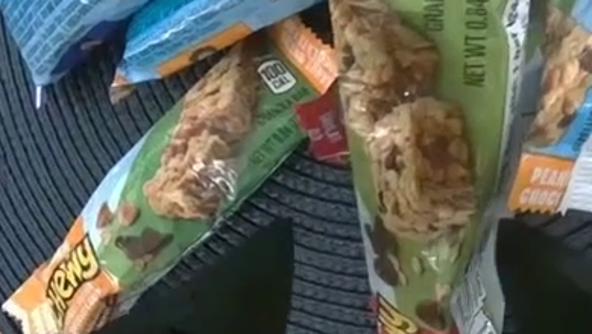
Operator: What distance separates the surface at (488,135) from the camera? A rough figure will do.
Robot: approx. 80 millimetres
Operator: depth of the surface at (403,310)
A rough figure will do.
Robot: approx. 103 millimetres
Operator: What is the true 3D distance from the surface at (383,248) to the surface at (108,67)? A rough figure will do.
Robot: approx. 115 millimetres
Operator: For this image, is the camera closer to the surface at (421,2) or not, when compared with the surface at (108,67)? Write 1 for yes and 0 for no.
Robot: 1
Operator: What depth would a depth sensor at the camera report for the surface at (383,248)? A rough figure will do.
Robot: approx. 98 millimetres
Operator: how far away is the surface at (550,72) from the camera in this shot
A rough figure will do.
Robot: approx. 72 millimetres
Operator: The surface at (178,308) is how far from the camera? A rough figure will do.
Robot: approx. 68 millimetres
